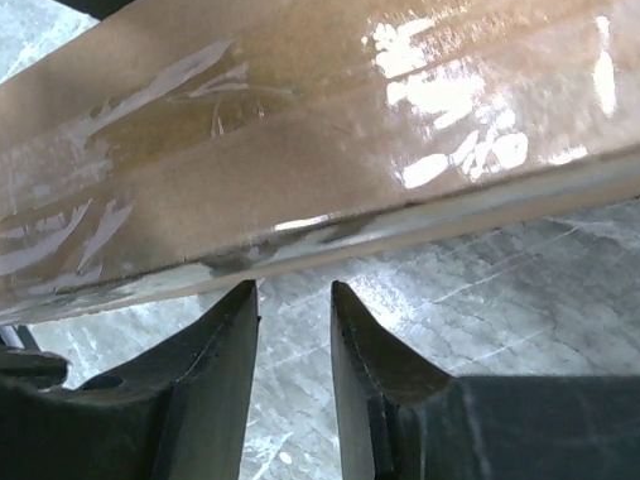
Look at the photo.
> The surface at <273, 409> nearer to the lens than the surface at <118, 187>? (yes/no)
no
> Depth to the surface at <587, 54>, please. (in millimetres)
65
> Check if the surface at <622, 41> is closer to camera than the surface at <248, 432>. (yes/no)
yes
